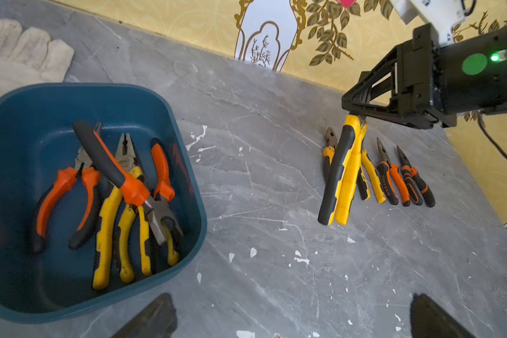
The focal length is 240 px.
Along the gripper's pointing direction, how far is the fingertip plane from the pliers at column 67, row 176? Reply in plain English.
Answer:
The approach depth from the fingertips to the pliers at column 67, row 176 is about 17.3 centimetres.
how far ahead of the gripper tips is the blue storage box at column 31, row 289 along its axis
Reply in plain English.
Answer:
The fingertips would draw level with the blue storage box at column 31, row 289 after a forward move of 8.7 centimetres.
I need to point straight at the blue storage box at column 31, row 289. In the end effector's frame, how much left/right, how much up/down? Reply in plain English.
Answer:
The sideways and vertical offset from the gripper's axis to the blue storage box at column 31, row 289 is 23.4 centimetres left and 10.1 centimetres down.
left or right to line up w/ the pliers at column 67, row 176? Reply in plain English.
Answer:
With the gripper as reference, the pliers at column 67, row 176 sits to the left.
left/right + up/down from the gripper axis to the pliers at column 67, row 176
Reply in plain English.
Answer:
Aligning the claw with the pliers at column 67, row 176 in gripper coordinates takes 24.6 centimetres left and 3.8 centimetres down.
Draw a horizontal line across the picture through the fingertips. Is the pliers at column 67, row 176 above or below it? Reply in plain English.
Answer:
In the picture, the pliers at column 67, row 176 is above the fingertips.
